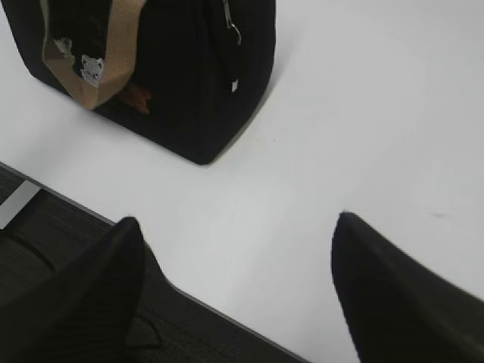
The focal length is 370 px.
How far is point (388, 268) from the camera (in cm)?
9.1
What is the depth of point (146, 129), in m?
0.408
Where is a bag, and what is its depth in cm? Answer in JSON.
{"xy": [175, 69], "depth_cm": 34.3}
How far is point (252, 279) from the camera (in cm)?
34.6
